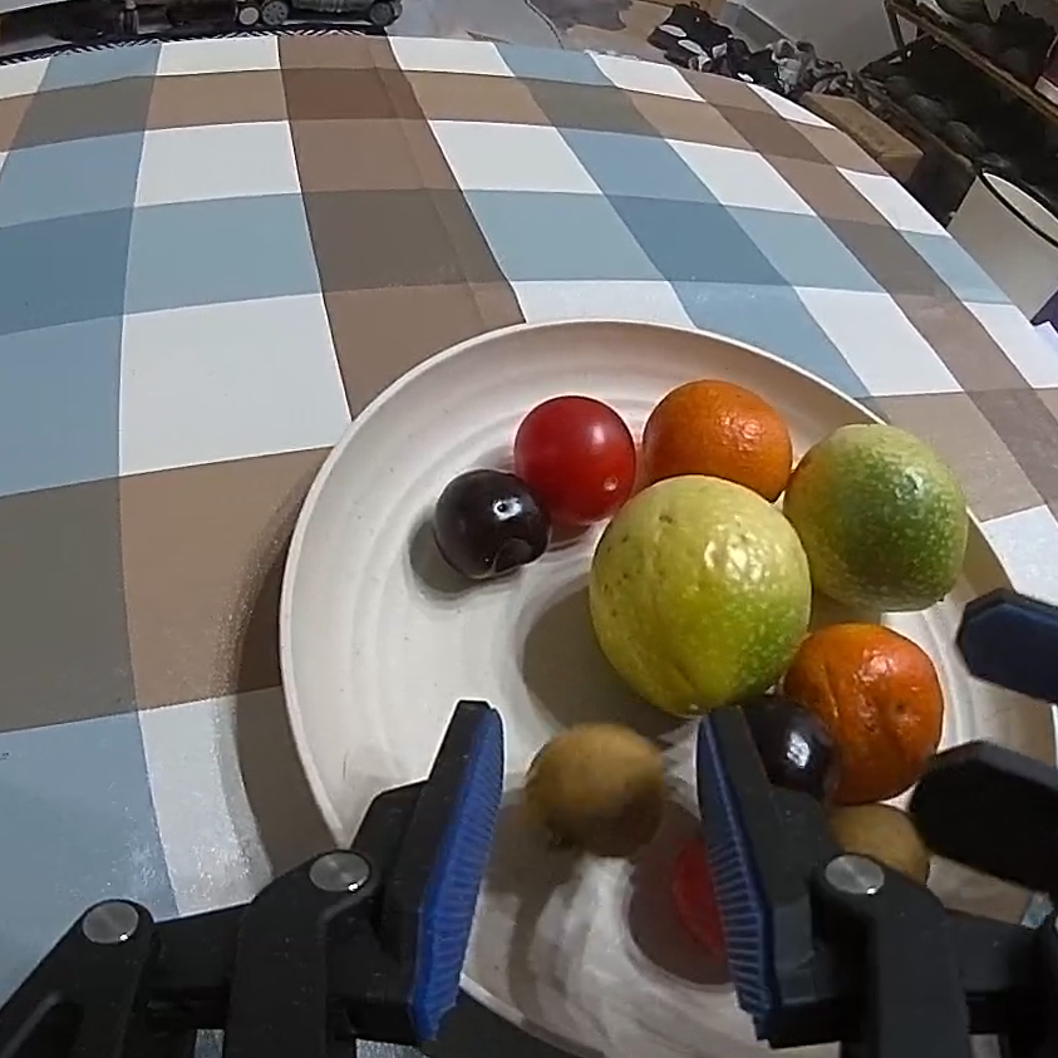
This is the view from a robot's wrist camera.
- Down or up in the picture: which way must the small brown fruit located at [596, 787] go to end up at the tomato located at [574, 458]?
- up
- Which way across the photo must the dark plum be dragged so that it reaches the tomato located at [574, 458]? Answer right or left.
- left
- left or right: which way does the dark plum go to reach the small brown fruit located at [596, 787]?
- left
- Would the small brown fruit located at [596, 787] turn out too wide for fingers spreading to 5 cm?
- no
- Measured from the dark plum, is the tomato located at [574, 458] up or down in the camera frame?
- up
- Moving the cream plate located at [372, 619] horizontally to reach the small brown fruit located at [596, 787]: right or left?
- right
